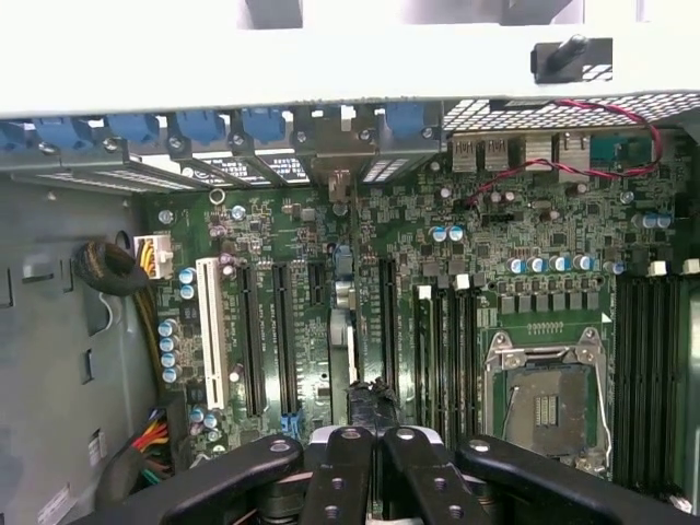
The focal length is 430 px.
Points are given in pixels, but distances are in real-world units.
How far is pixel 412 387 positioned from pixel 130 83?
21.7 cm

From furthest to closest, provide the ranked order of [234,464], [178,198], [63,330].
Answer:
[178,198]
[63,330]
[234,464]

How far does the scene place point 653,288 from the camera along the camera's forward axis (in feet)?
0.83

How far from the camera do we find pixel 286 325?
0.833 ft

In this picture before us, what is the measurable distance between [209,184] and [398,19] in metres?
0.15

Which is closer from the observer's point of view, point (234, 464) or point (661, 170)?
point (234, 464)

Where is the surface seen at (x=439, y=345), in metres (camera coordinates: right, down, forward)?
(0.054, 0.046, 0.256)

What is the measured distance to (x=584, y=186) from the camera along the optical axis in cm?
24.0

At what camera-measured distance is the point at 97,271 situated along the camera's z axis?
185 mm

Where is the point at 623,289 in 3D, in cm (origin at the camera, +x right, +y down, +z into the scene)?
(16.5, 1.3, 25.5)

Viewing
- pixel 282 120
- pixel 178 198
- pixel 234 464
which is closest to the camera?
pixel 234 464

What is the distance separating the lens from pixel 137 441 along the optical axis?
0.21 m

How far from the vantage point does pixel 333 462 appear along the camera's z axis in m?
0.09

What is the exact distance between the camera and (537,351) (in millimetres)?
258

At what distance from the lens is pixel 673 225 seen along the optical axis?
0.841 feet

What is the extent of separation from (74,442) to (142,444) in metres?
0.04

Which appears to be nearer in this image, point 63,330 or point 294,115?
point 294,115

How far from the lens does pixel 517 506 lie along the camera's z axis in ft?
0.30

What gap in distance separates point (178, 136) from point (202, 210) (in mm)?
115

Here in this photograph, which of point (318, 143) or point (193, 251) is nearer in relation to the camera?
point (318, 143)

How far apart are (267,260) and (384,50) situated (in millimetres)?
169

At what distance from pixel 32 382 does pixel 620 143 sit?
1.011ft

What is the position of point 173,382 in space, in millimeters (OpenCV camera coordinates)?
(-104, 68, 253)
